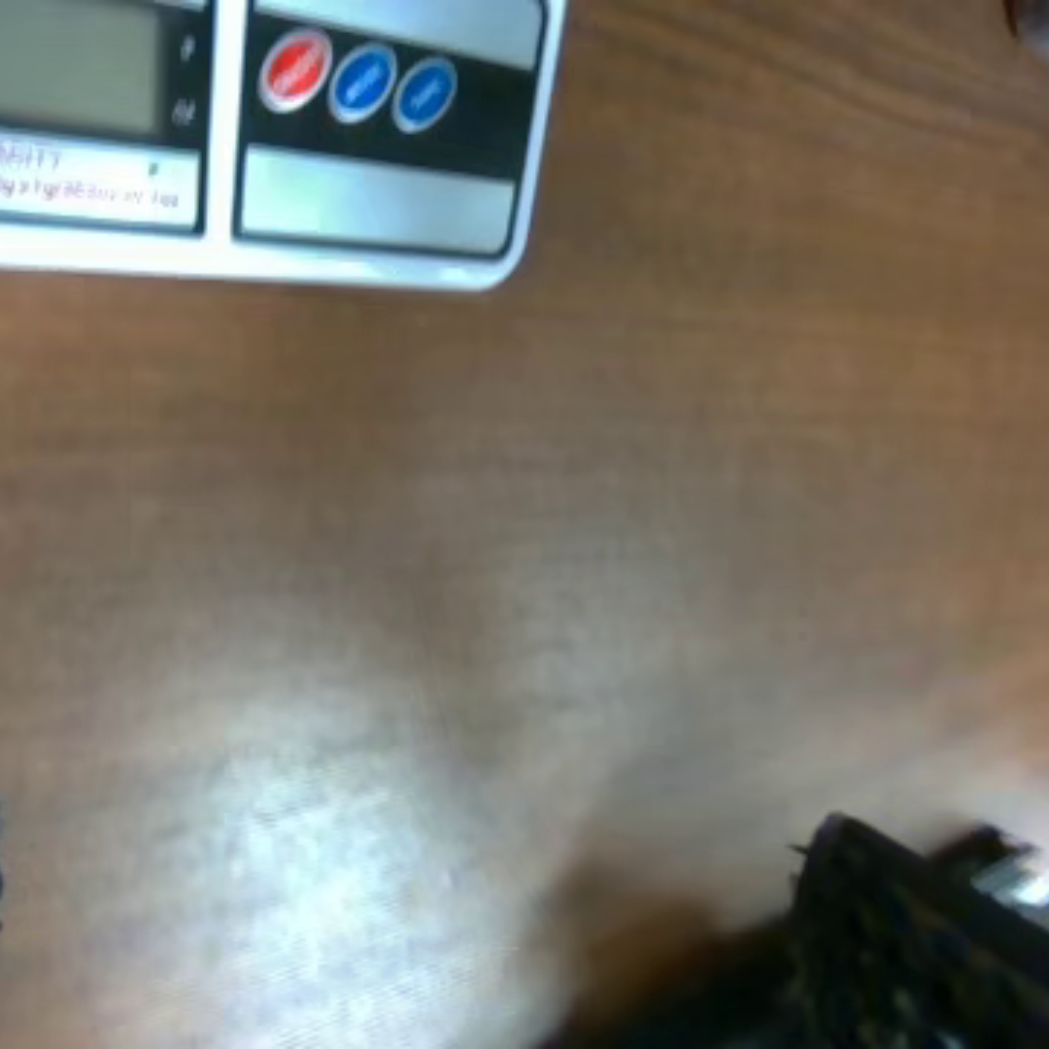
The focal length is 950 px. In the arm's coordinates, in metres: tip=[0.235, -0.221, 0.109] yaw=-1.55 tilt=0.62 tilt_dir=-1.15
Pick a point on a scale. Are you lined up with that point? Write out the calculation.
Scale: at (257, 141)
Going straight down, the gripper lands at: (79, 572)
Offset right in the picture ~ 0.033 m
Offset up in the picture ~ 0.084 m
Picture right, in the arm's axes = (cos(yaw), sin(yaw)) = (cos(-1.55), sin(-1.55)) = (0.021, -1.000)
Picture up, in the arm's axes = (-sin(yaw), cos(yaw)) = (1.000, 0.021)
Move = offset right * picture right + offset up * picture up = 0.033 * (0.021, -1.000) + 0.084 * (1.000, 0.021) = (0.085, -0.031) m
Goal = tip + move = (0.235, -0.221) + (0.085, -0.031) = (0.320, -0.252) m
Distance to move = sqrt(0.085**2 + (-0.031)**2) = 0.090 m
Lined up (within 0.02 m)? 0.090 >= 0.02, so no
